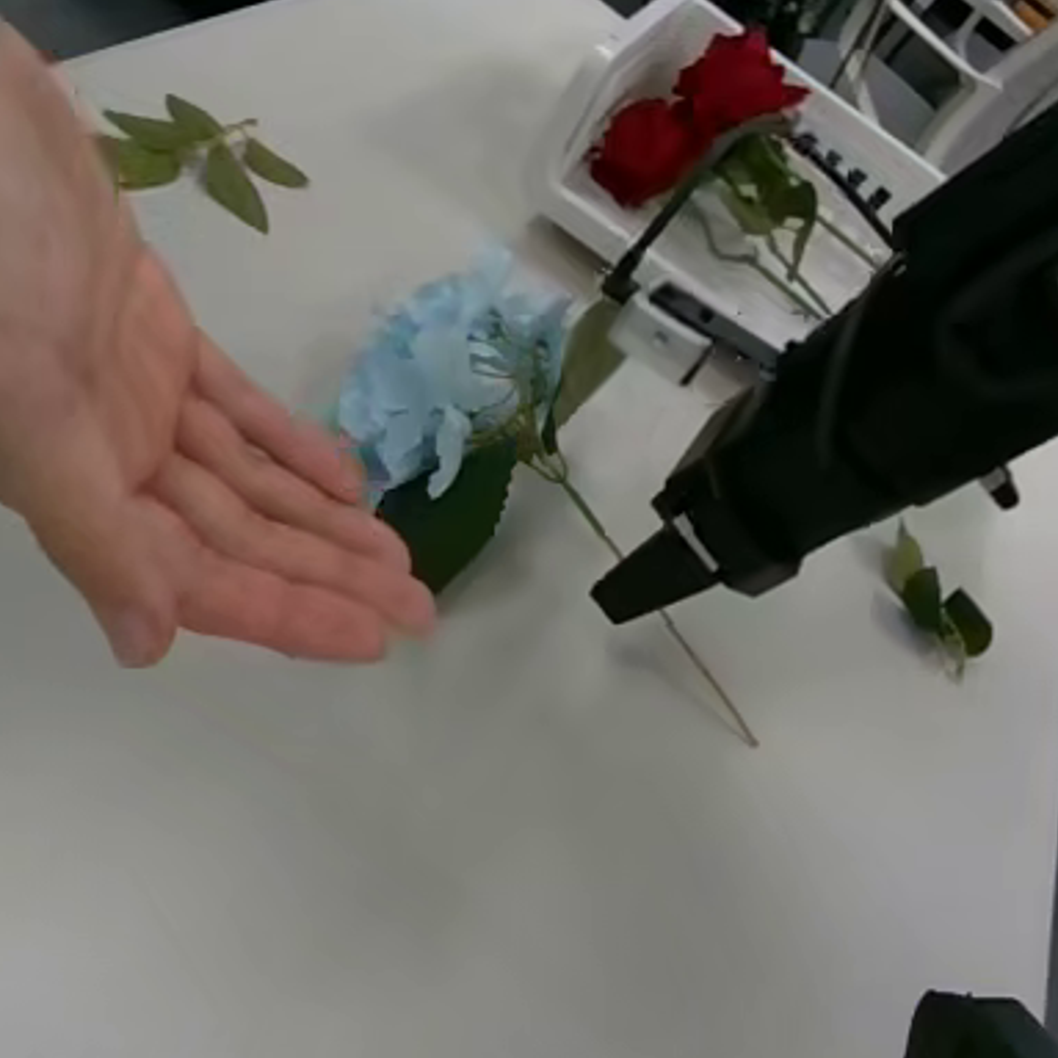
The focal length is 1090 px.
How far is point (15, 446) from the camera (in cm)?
22.5
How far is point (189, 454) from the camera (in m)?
0.28
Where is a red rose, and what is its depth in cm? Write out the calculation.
Position in the image: (642, 150)
Edges: (606, 188), (685, 110)
Size in pixels = √((685 - 606)² + (188 - 110)²) = 111 px
True size ≈ 7.9 cm
Distance = focal length × true size / size in pixels = 1090 × 7.9 / 111 = 77.6 cm
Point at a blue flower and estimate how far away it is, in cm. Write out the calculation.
Position in the image: (448, 366)
Edges: (403, 303), (496, 430)
Size in pixels = √((496 - 403)² + (430 - 303)²) = 157 px
True size ≈ 7.4 cm
Distance = focal length × true size / size in pixels = 1090 × 7.4 / 157 = 51.4 cm
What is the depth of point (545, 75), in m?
0.92
